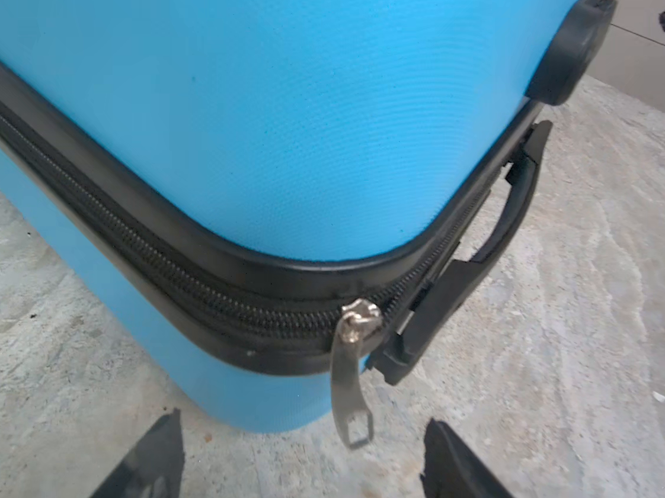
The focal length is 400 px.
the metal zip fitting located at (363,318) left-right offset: 1.6 centimetres right
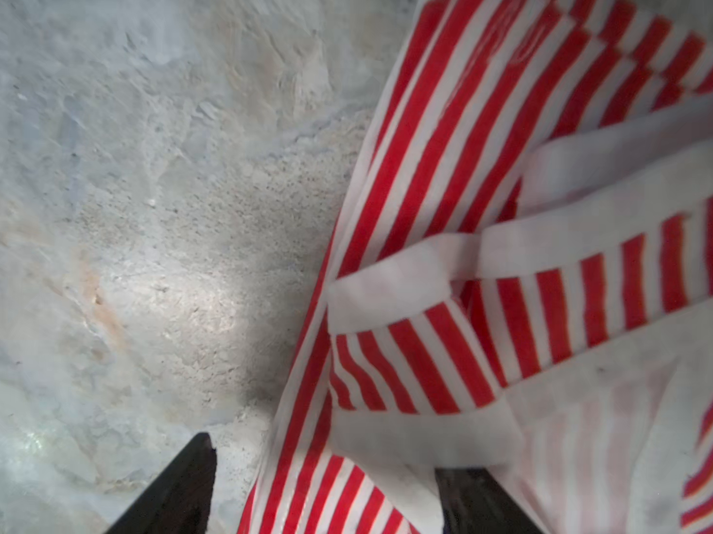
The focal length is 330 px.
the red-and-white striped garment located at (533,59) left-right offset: 5.6 centimetres right
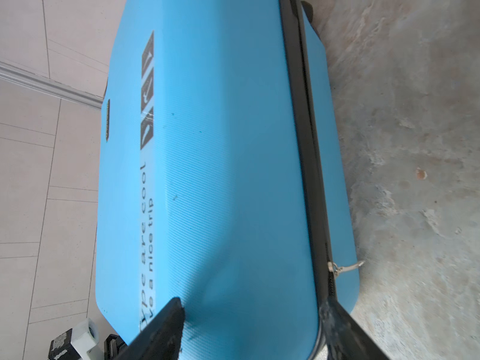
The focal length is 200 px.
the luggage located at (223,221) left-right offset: 1.0 centimetres left
